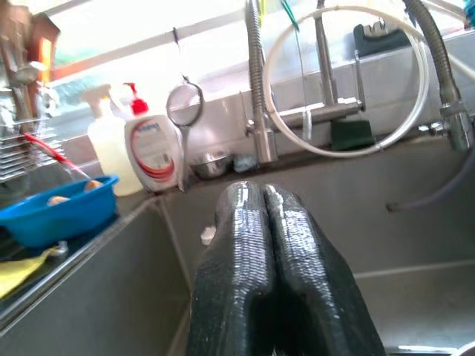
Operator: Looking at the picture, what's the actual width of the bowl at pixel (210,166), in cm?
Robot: 7.6 cm.
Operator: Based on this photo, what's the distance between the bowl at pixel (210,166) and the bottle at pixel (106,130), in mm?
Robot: 205 mm.
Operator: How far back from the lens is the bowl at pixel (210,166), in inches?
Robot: 20.4 in.
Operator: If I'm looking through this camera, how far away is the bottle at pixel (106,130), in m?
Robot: 0.539 m.
